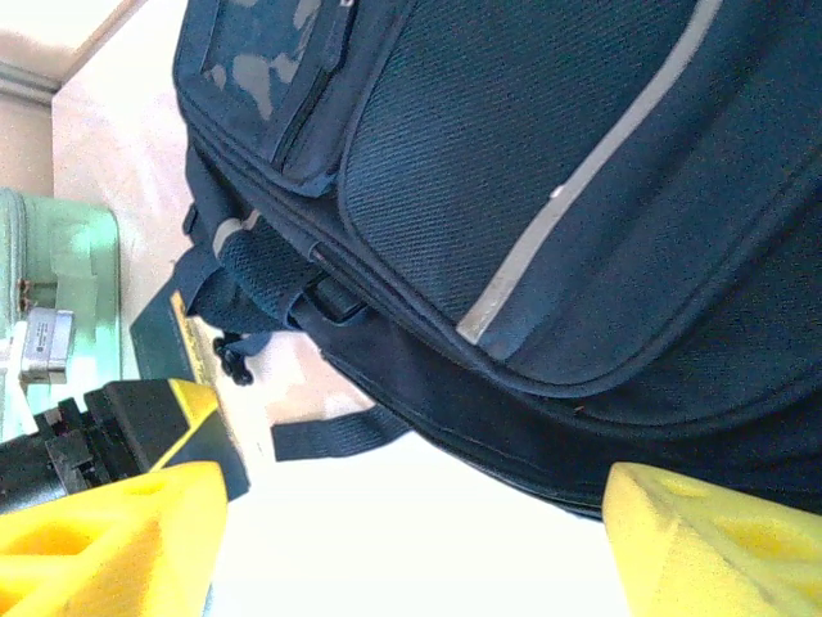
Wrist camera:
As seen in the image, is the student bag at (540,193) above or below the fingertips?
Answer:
In the image, the student bag at (540,193) is above the fingertips.
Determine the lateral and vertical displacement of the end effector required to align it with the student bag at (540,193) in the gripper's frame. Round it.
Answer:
Move 0.04 m right and 0.03 m up to align with the student bag at (540,193).
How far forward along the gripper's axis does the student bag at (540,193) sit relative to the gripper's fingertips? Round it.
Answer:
Roughly 0.09 m.
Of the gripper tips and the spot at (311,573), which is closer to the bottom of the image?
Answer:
The spot at (311,573) is nearer the bottom of the image than the gripper tips.
